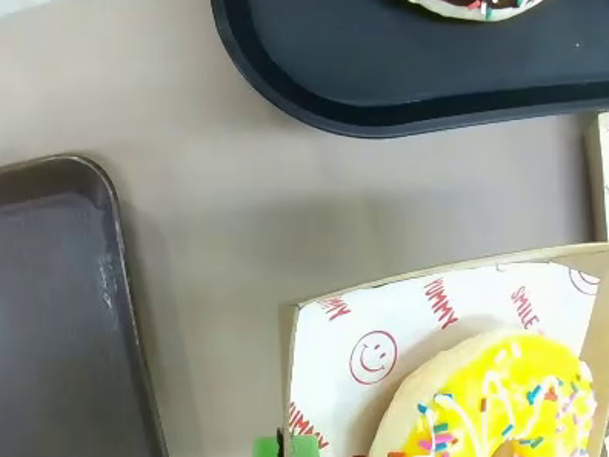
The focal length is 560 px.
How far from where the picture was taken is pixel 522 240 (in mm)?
340

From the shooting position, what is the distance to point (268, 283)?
1.078 feet

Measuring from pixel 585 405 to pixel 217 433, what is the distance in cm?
23.4

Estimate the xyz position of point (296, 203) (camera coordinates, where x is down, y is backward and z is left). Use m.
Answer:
(-0.015, -0.328, 0.005)

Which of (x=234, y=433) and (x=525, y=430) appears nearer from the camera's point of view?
(x=525, y=430)

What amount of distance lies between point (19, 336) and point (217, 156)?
0.17 meters

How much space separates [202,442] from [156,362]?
0.06 meters

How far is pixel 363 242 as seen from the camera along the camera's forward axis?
0.33 meters

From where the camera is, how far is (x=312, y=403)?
150 millimetres

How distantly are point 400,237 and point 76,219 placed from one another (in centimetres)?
19.5

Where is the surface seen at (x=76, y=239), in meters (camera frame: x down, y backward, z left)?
(0.004, -0.314, 0.136)

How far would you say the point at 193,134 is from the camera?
1.052 ft

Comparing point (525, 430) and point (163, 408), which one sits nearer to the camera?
point (525, 430)

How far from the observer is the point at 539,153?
33.8 cm

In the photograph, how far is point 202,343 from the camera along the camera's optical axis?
32.7 centimetres

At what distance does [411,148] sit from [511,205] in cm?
7.4

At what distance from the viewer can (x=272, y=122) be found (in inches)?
12.79

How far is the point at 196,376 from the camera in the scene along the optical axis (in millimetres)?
328

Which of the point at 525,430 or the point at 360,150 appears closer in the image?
the point at 525,430

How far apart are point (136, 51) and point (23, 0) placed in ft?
0.29

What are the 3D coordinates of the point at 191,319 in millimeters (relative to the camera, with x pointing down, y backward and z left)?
(54, -326, 68)
